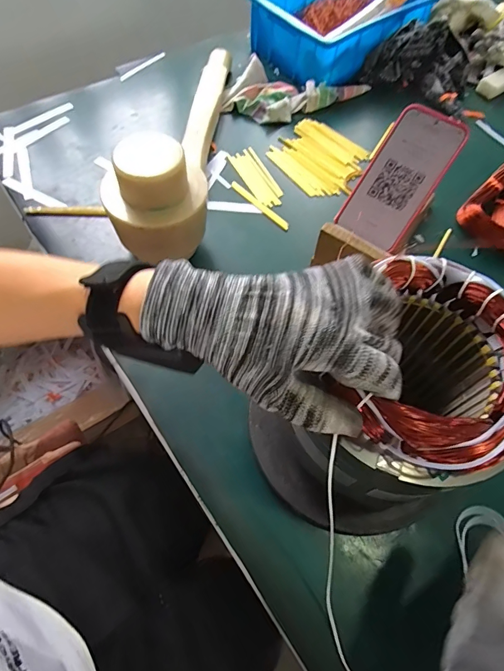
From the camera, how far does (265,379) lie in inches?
8.44

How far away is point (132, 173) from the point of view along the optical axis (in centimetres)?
37.6

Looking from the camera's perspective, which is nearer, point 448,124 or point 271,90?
point 448,124

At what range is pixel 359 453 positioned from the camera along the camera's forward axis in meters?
0.238

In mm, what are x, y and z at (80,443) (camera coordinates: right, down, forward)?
(-268, 169, 600)

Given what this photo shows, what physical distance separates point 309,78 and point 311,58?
26 millimetres

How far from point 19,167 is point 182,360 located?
1.457 ft

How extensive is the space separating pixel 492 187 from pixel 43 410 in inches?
38.59

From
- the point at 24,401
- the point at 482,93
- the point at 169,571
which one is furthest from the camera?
the point at 24,401

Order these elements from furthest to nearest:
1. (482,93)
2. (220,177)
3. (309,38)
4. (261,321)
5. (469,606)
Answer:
1. (482,93)
2. (309,38)
3. (220,177)
4. (469,606)
5. (261,321)

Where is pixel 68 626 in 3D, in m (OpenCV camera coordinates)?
(-0.177, 0.280, 0.367)

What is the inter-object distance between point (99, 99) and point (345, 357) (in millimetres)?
646

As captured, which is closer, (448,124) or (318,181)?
(448,124)

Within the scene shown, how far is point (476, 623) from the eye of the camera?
224mm

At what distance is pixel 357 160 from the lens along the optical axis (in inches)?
23.45

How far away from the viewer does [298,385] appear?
0.724 ft

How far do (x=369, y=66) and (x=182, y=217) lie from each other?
1.692 feet

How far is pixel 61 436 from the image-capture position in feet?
1.951

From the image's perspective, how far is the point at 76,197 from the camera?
1.733ft

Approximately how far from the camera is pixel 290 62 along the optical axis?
0.678 metres

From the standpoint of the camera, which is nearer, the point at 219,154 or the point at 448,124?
the point at 448,124

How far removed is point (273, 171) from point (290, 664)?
1002 mm

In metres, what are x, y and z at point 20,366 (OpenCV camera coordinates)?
(-0.569, 0.077, 0.944)
